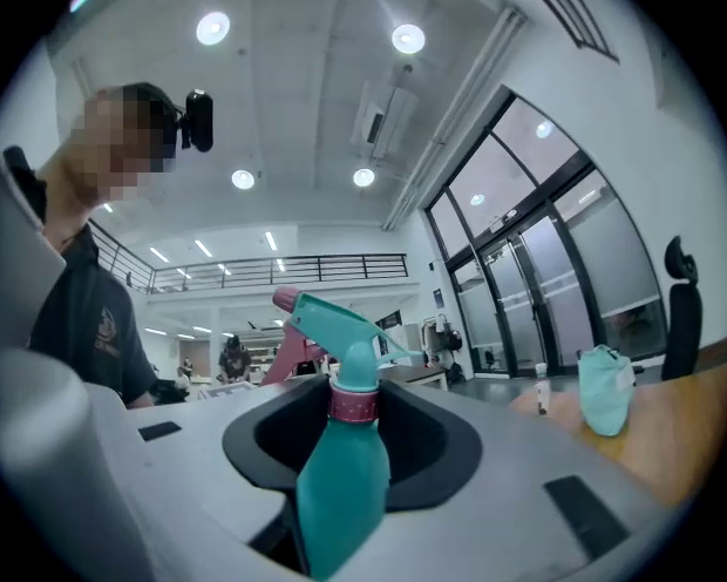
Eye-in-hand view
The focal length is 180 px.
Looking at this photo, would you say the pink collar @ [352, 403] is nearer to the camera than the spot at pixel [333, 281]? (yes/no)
Yes.

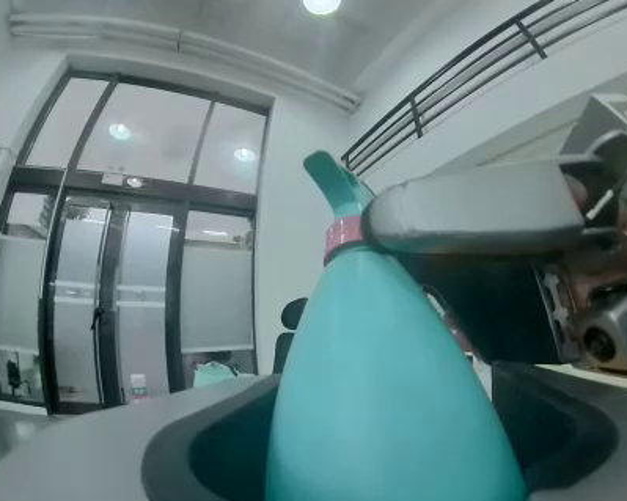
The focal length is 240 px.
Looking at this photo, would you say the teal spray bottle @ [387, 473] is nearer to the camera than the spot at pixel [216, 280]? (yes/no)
Yes.

